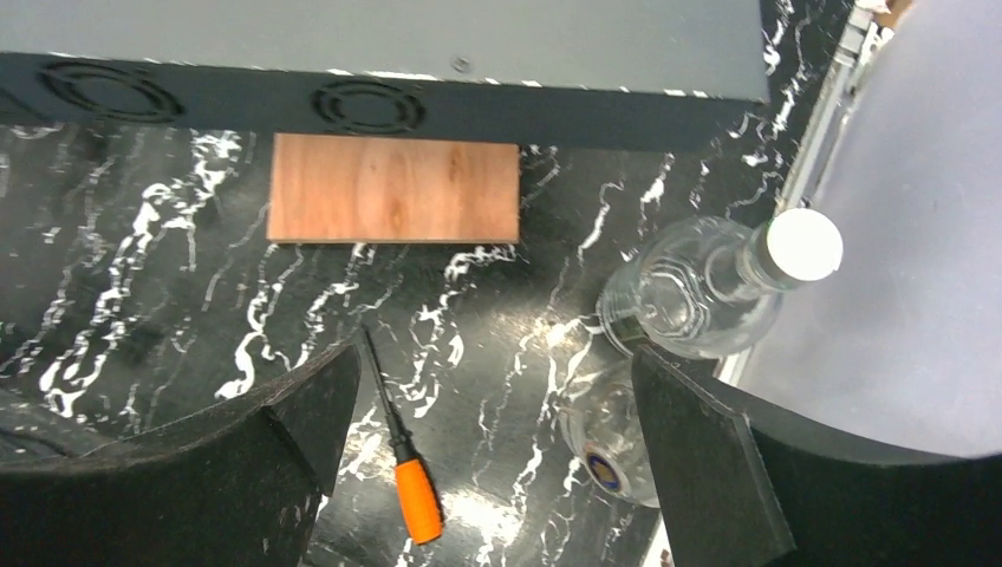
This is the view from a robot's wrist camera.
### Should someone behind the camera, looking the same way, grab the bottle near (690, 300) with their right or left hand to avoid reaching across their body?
Right

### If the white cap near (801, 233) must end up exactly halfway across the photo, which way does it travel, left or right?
Left

